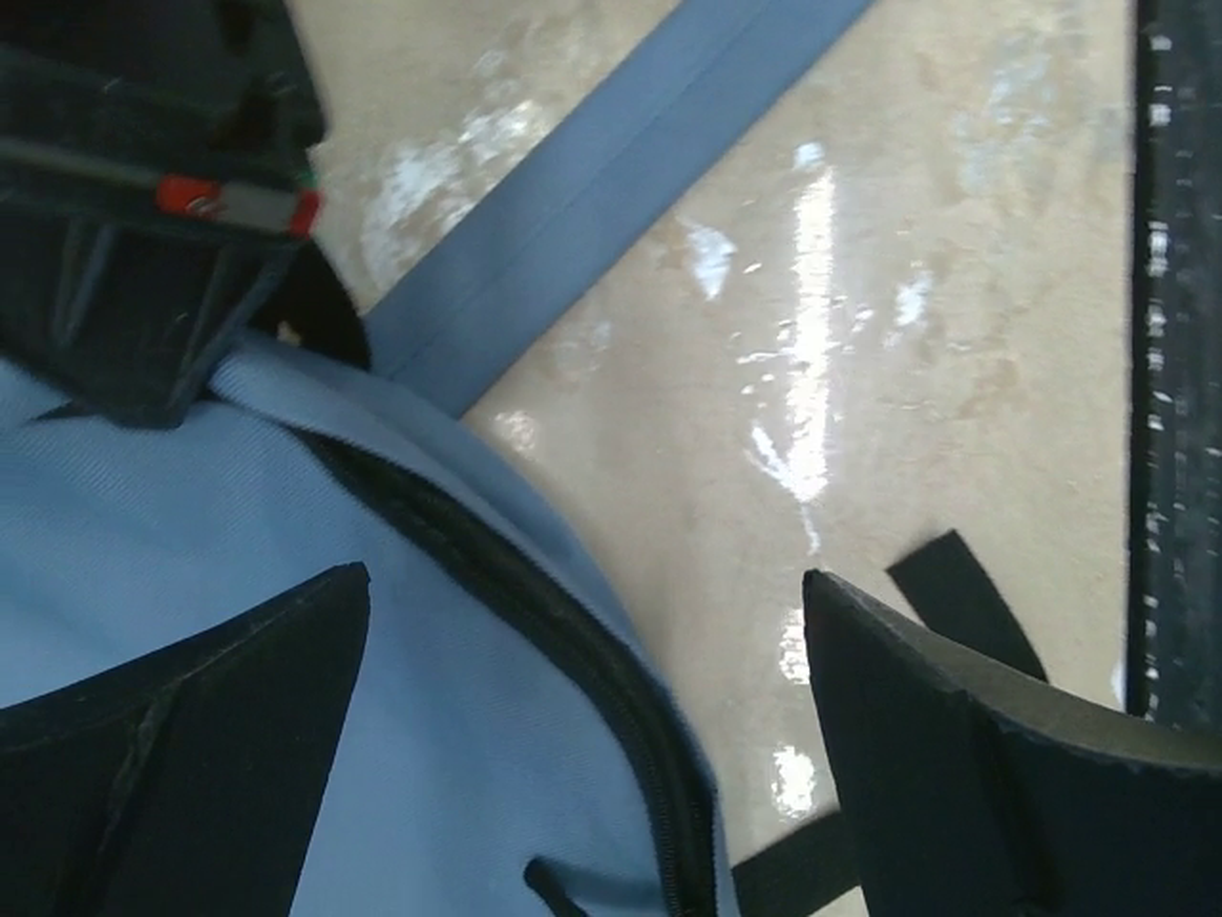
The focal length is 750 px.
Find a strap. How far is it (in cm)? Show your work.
Position in the image: (548, 230)
Opposite edges: (561, 125), (655, 219)
Apparent span = sqrt((655 - 561)^2 + (219 - 125)^2) = 133 px
True span: about 4.5 cm
Distance from the camera = focal length * true span / apparent span = 750 * 4.5 / 133 = 25.4 cm
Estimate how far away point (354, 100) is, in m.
0.247
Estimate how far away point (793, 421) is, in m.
0.246
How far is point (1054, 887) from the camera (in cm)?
6.4
